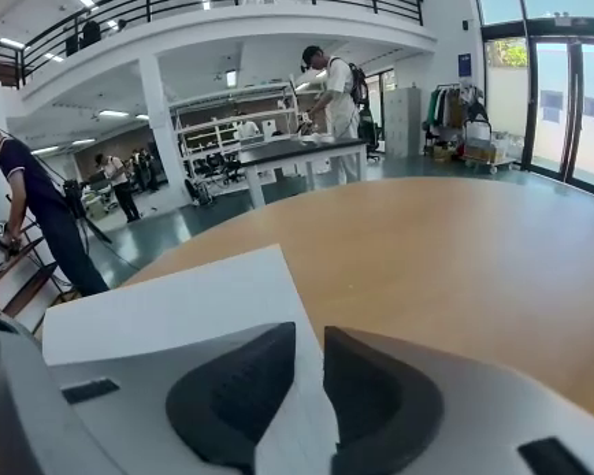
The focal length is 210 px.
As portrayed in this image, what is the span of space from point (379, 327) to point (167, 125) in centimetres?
330.8

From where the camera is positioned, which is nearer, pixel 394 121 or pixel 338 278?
pixel 338 278

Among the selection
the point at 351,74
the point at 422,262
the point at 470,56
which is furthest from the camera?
the point at 470,56

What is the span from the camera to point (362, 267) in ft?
0.776

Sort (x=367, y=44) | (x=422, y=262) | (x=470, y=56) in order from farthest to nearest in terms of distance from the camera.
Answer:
(x=367, y=44) → (x=470, y=56) → (x=422, y=262)

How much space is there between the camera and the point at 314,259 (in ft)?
0.871

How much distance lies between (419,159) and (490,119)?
1590mm

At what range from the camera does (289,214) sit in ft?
1.250

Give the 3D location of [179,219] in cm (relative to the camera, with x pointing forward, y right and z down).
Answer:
(276.0, -167.7, -23.8)

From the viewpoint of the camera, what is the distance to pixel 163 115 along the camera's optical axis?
7.520 feet

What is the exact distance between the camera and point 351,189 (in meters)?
0.435

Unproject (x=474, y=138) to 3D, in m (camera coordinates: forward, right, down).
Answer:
(2.306, 2.712, -1.495)

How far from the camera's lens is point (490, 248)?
0.202 meters

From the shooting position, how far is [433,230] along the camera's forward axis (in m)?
0.265

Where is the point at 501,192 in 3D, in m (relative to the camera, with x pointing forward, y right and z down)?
(0.303, 0.420, -0.088)

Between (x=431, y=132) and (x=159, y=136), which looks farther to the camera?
(x=431, y=132)

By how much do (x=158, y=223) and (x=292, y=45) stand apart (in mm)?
3727

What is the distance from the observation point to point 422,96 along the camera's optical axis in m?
3.471

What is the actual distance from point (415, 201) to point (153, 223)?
3487 millimetres

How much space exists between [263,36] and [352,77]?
183.1 centimetres

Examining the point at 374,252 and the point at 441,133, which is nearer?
the point at 374,252

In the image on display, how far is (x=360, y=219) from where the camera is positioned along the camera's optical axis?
0.329m

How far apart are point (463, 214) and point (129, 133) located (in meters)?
7.995
